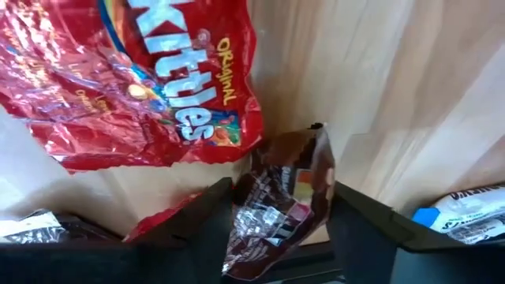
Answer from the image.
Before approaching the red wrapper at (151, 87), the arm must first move 1 inch to the left and 2 inches up.
